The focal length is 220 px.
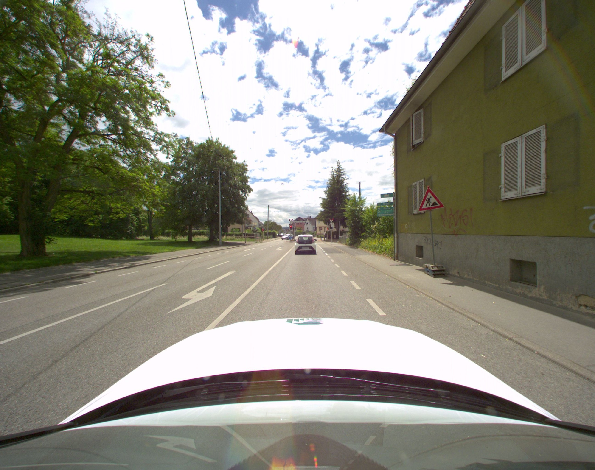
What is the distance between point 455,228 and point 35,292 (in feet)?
42.0

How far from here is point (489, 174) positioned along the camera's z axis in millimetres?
5680

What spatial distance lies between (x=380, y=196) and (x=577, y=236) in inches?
312

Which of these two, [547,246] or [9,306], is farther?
[9,306]

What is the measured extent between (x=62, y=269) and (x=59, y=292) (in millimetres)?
5508

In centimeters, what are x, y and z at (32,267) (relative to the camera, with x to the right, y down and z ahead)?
(-1231, 150, 1016)

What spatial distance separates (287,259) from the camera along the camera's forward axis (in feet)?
43.4

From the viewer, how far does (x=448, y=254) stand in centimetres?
739

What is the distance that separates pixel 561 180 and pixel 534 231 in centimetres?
105

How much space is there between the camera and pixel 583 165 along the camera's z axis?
148 inches

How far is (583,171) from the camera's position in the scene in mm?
3761

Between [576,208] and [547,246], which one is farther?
[547,246]

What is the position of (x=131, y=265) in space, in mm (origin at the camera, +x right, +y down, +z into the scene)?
(-8975, 1675, 11755)

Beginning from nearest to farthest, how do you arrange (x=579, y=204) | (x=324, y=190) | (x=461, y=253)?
(x=579, y=204)
(x=461, y=253)
(x=324, y=190)

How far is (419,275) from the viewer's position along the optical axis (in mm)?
7483

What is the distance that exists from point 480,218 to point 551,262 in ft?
6.50

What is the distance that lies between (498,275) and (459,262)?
1404mm

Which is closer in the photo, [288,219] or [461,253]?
[461,253]

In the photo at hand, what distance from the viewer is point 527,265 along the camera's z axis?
5031 mm

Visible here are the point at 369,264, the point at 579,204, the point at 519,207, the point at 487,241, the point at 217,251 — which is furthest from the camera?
the point at 217,251

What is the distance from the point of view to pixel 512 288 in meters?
5.12

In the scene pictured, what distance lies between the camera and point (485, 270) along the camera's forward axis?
588 cm

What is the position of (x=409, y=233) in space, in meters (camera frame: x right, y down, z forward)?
(4.93, -0.01, 10.15)
